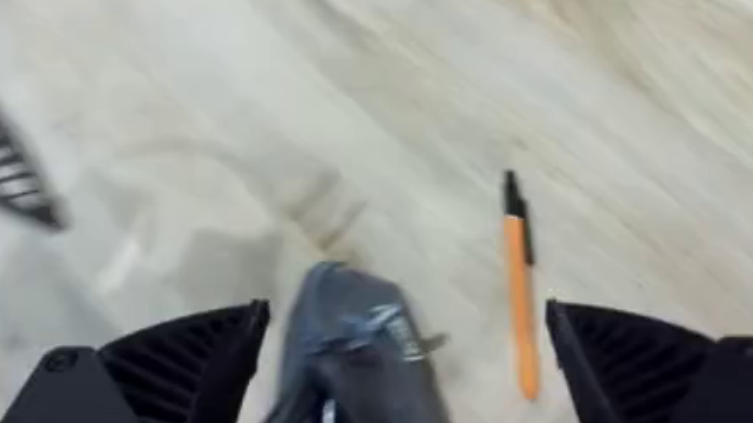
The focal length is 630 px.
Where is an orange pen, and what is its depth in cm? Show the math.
Position in the image: (521, 303)
Opposite edges: (512, 170), (532, 400)
Apparent size = √((532 - 512)² + (400 - 170)²) = 231 px
Actual size ≈ 14.8 cm
Distance from the camera = focal length × actual size / apparent size = 630 × 14.8 / 231 = 40.4 cm
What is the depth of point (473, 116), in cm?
43.6
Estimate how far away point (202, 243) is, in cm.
44.2
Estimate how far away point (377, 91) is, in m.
0.455
